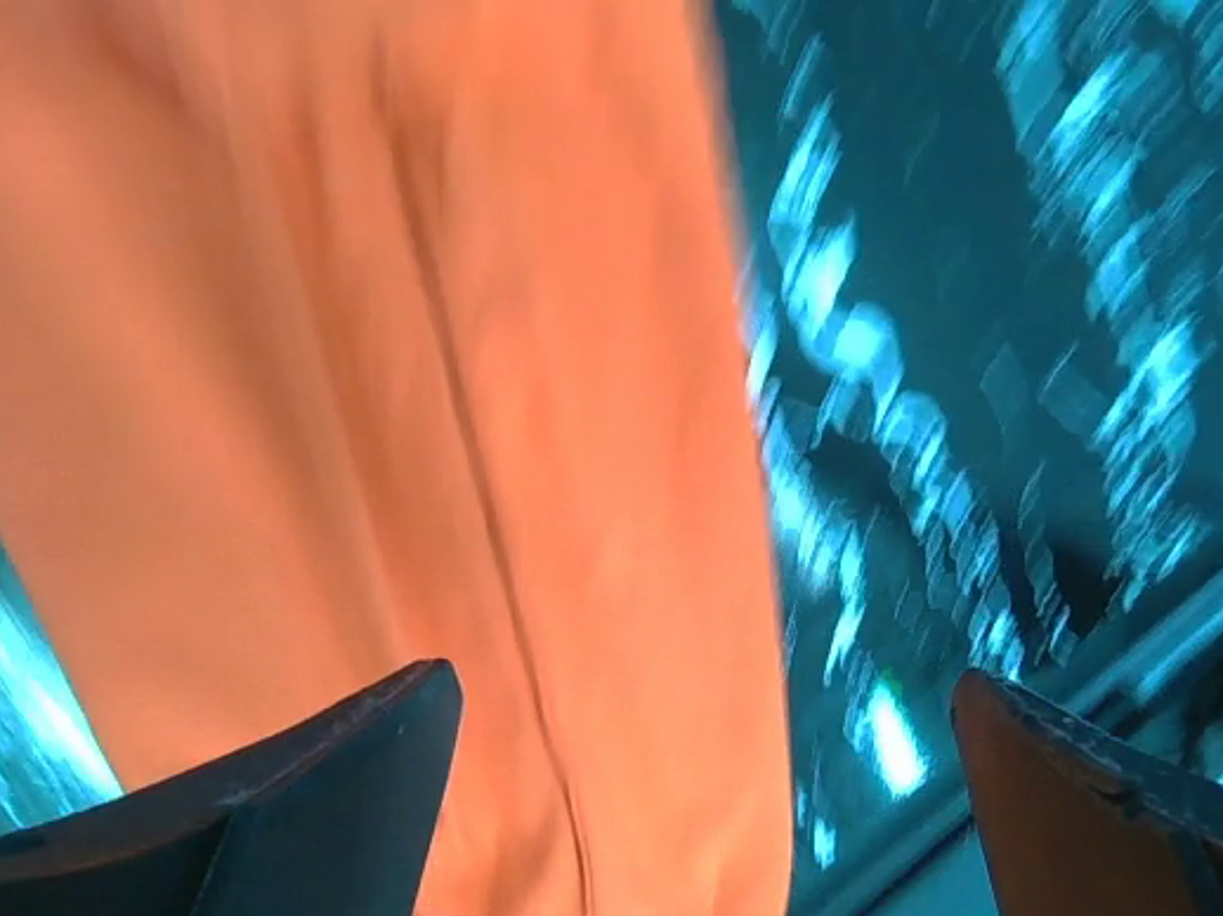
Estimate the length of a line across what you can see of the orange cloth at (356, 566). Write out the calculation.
True size ≈ 21.1 cm
Edges: (20, 566), (768, 566)
Apparent size = 768 - 20 = 748 px
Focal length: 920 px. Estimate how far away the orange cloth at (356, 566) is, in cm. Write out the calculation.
Depth = focal length × true size / apparent size = 920 × 21.1 / 748 = 26.0 cm
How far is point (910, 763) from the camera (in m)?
0.374
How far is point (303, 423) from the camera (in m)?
0.240
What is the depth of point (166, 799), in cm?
8.8
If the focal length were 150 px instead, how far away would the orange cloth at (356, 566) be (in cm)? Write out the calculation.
Depth = focal length × true size / apparent size = 150 × 21.1 / 748 = 4.2 cm
